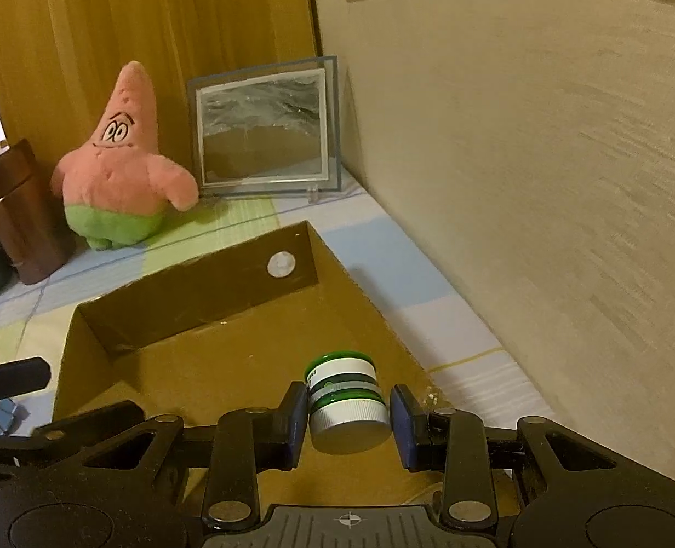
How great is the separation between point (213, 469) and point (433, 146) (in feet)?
1.006

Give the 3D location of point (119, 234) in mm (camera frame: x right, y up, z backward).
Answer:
(-278, 54, -470)

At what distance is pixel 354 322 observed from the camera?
29.1 cm

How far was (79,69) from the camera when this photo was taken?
1.464ft

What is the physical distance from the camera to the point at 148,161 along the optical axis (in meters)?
0.463

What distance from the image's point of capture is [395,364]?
23.5 centimetres

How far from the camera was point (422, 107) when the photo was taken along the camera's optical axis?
0.319 meters

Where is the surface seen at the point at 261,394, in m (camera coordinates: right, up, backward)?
(-0.054, -0.085, -0.278)

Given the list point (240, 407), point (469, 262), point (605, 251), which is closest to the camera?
point (605, 251)

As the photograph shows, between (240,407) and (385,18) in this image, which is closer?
(240,407)

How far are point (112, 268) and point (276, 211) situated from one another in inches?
8.80

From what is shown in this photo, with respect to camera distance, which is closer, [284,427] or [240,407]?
[284,427]

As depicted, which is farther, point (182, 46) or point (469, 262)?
point (182, 46)

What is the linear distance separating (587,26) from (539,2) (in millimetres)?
34

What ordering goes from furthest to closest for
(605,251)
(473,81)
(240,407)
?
(240,407) → (473,81) → (605,251)

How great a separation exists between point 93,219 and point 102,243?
0.063 meters

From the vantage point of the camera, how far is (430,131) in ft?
1.037

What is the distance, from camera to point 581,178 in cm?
17.2

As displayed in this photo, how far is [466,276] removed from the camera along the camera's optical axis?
32.5 cm

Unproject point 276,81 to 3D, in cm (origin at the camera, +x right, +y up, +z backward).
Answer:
(-7.9, 24.7, -48.0)

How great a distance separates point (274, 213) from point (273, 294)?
172mm

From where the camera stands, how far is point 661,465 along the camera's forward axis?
0.140 meters

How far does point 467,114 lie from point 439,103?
4.0 cm
